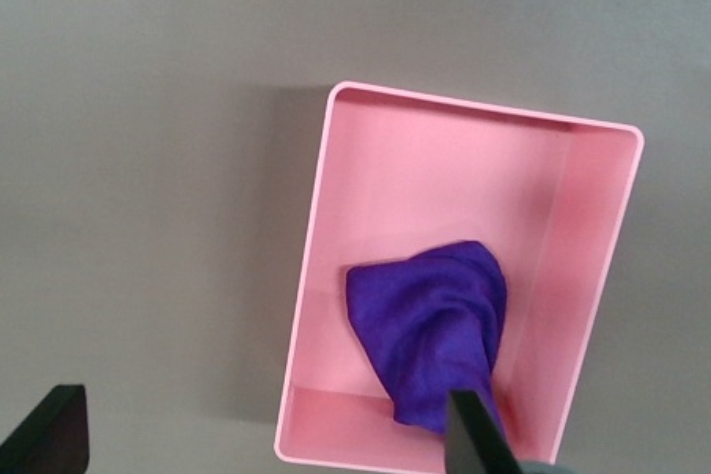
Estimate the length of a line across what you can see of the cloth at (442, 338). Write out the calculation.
True size ≈ 13.7 cm
Endpoints: (368, 357), (504, 324)
Size in pixels = sqrt((504 - 368)^2 + (357 - 324)^2) = 140 px
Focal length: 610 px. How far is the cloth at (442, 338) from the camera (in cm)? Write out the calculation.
Distance = focal length * true size / size in pixels = 610 * 13.7 / 140 = 59.7 cm
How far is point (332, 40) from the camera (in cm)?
53.3
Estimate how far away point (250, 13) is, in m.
0.526
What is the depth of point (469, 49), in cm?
53.7
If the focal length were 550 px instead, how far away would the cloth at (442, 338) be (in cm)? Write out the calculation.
Distance = focal length * true size / size in pixels = 550 * 13.7 / 140 = 53.8 cm
